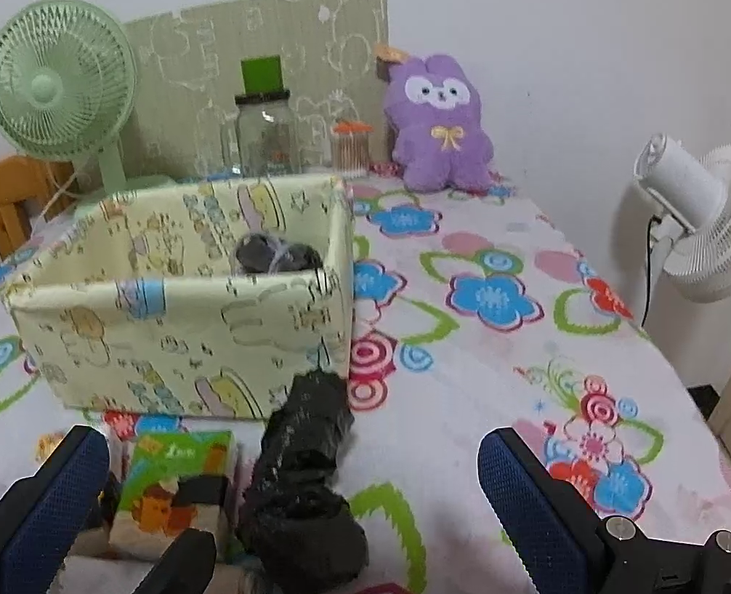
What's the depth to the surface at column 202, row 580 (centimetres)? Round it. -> 9 cm.
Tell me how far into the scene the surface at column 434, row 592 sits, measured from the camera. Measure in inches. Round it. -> 7 in.
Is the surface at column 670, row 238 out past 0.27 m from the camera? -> Yes.
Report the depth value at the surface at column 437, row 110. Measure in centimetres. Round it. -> 55 cm.
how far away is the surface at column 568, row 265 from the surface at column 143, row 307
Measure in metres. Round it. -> 0.38 m.
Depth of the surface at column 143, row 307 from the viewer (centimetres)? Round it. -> 20 cm.
